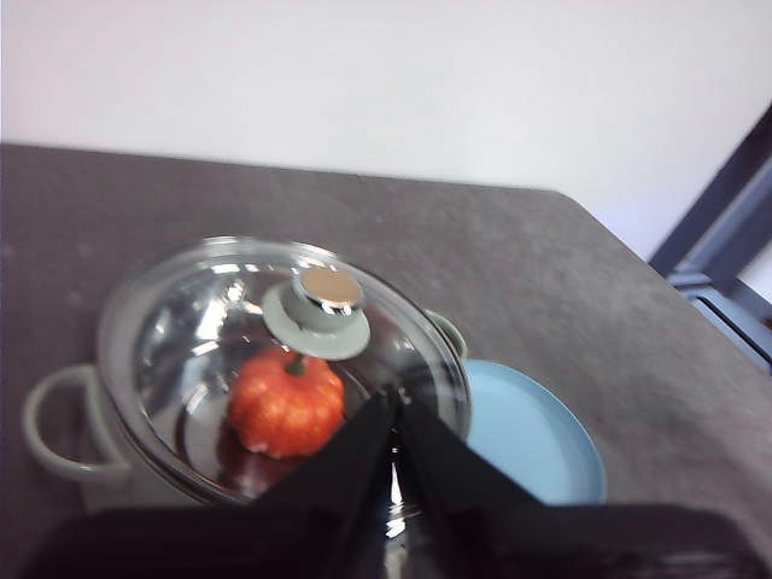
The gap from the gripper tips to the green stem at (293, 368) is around 255 mm.
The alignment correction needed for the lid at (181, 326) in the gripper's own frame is 146 mm to the left and 83 mm down.
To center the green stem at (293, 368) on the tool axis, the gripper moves 70 mm to the left and 111 mm down.
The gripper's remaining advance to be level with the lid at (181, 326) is 229 mm.
